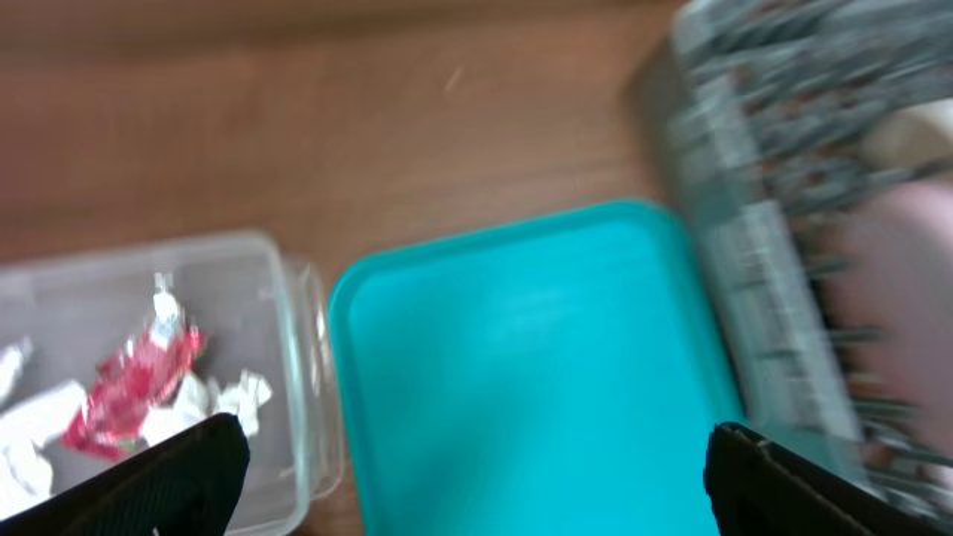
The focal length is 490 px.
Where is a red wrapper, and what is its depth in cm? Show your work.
Pixel: (143, 371)
Edges: (85, 451), (182, 312)
Size in pixels = √((182 − 85)² + (451 − 312)²) = 169 px
Real size ≈ 12.1 cm
Distance from the camera = focal length × real size ÷ size in pixels = 490 × 12.1 ÷ 169 = 35.1 cm
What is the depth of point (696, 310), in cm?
40.4
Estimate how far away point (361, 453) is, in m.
0.379
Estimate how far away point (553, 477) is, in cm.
38.6
